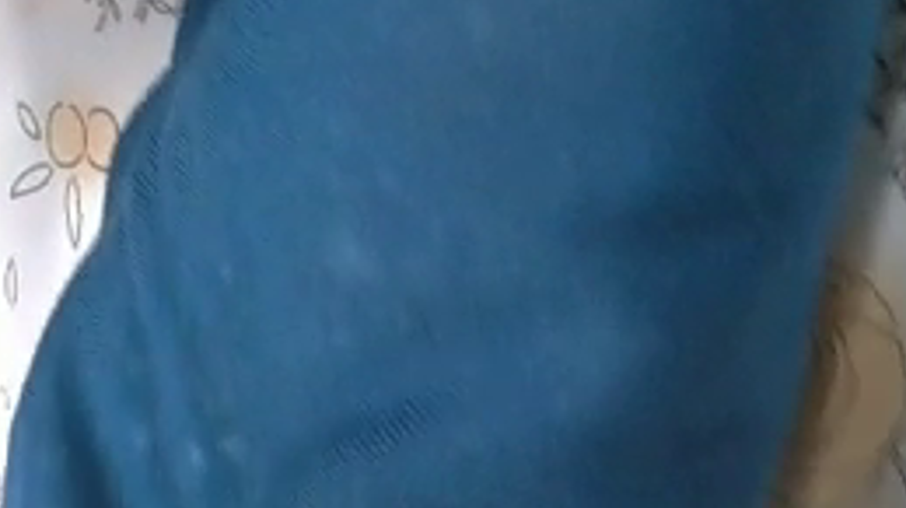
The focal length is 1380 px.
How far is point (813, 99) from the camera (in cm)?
11.6
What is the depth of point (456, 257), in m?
0.117
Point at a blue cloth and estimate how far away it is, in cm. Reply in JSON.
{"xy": [428, 331], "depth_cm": 12.0}
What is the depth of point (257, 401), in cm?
13.0
